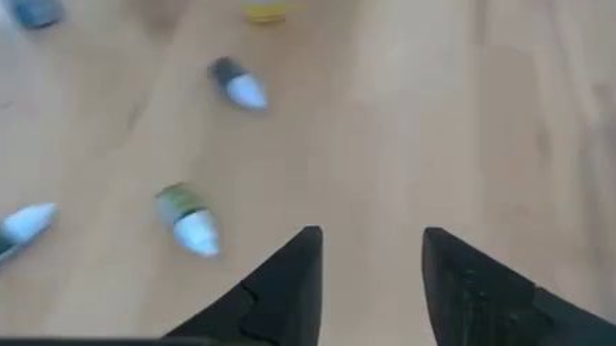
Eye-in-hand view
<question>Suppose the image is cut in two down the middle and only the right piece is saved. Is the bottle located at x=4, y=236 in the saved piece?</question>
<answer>no</answer>
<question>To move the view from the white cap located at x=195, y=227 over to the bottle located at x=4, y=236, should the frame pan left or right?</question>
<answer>left</answer>
